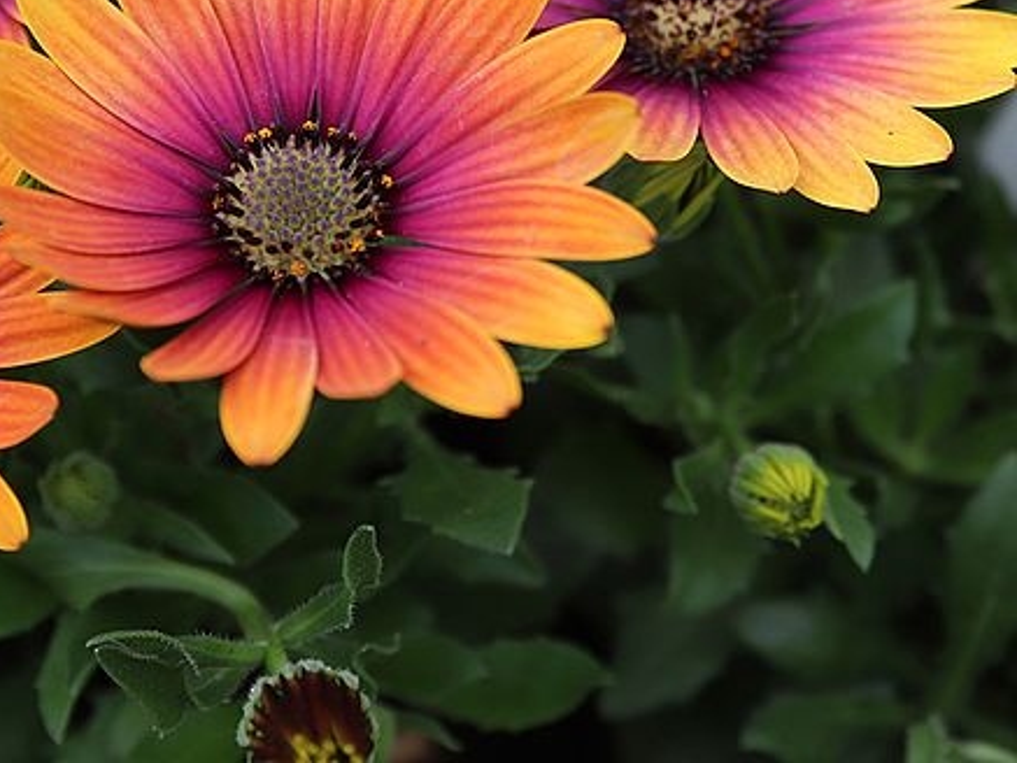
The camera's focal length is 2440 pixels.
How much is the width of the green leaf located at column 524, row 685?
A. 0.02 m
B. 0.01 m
B

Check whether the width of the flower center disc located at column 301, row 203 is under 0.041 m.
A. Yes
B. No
A

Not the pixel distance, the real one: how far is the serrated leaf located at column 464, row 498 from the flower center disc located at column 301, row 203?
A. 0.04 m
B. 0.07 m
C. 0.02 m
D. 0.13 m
A

